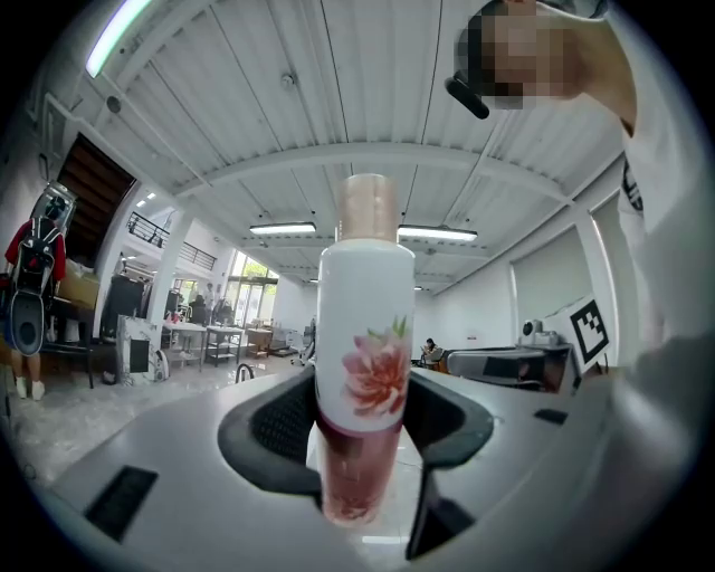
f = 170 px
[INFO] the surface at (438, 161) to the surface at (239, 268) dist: 5.83m
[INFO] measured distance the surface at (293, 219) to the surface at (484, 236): 3.59m
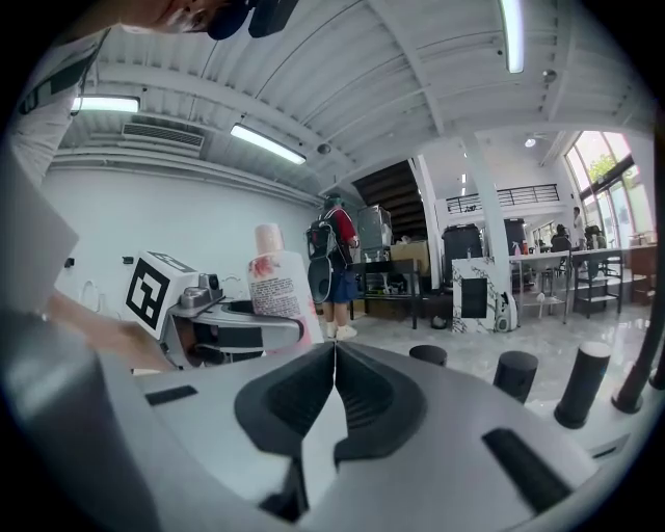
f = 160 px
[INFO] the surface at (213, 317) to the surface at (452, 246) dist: 2.78m
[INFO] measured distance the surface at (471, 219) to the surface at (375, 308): 6.80m
